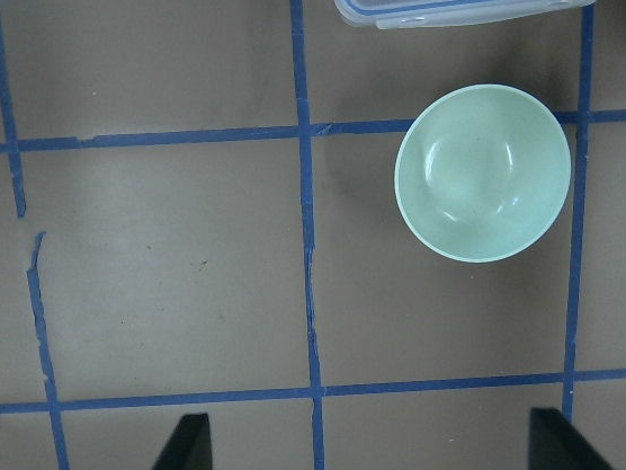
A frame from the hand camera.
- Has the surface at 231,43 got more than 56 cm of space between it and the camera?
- no
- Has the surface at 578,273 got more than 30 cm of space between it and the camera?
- yes
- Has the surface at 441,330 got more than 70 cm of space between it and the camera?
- no
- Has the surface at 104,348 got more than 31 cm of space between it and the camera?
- yes
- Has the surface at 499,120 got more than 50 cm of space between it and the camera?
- no
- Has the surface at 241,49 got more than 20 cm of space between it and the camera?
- yes
